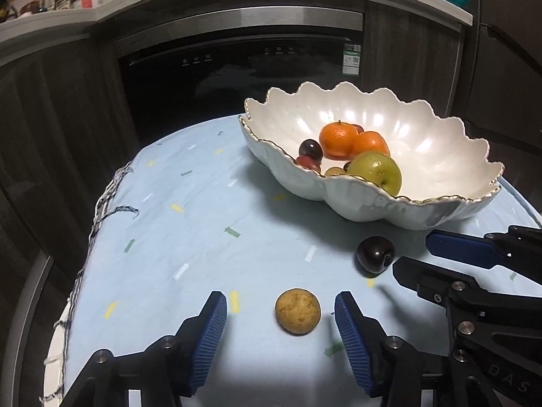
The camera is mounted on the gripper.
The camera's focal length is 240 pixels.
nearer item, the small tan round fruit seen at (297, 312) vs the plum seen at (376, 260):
The small tan round fruit.
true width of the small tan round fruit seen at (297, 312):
2.5 centimeters.
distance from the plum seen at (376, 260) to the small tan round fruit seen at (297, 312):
6.6 centimeters.
